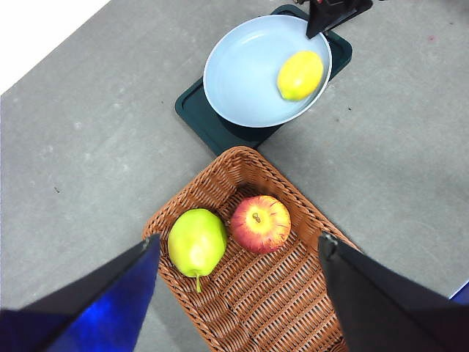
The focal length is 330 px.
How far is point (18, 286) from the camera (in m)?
0.544
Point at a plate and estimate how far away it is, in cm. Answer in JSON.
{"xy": [250, 73], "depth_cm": 55.5}
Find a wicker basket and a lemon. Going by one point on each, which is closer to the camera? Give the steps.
Wicker basket: pixel (293, 308), depth ≈ 42.0 cm
Lemon: pixel (300, 75), depth ≈ 48.6 cm
Depths: 42.0 < 48.6
Answer: wicker basket
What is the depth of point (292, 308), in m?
0.421
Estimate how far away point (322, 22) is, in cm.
50.2
